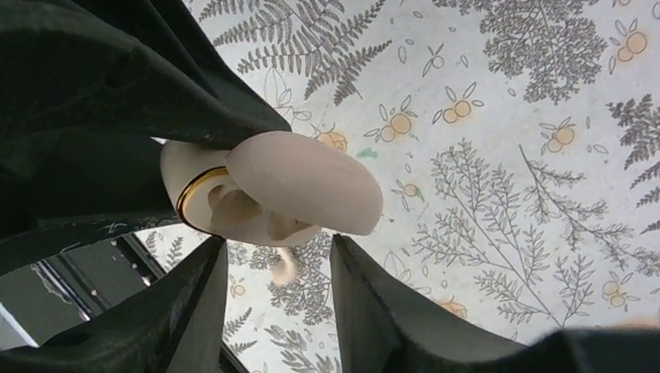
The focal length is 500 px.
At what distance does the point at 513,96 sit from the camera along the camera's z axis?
30.1cm

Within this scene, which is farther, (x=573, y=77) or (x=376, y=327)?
(x=573, y=77)

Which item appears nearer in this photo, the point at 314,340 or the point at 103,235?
the point at 103,235

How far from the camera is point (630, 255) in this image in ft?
1.066

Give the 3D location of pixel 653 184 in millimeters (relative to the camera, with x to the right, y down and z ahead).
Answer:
(188, -1, 310)

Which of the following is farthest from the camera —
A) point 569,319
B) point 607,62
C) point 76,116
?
point 569,319

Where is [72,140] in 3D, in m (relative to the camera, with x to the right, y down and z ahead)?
(-0.067, -0.012, 0.123)

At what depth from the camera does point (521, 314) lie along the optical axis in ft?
1.125

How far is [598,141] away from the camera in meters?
0.306

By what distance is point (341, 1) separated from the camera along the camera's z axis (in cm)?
29.2

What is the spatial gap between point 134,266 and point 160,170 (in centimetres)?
24.3

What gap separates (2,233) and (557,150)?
0.296 meters

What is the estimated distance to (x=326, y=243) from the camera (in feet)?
1.112

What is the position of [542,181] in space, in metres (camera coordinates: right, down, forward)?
(0.127, -0.003, 0.315)

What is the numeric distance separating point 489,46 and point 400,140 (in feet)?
0.239

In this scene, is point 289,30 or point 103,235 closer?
point 103,235

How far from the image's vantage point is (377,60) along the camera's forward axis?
301mm

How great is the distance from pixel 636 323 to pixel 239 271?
0.261 m

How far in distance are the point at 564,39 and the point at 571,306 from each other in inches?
6.64

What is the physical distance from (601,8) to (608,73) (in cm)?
3.6

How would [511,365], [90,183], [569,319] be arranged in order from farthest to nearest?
[569,319] > [90,183] > [511,365]

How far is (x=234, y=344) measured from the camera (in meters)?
0.369

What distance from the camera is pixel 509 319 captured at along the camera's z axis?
34.4cm
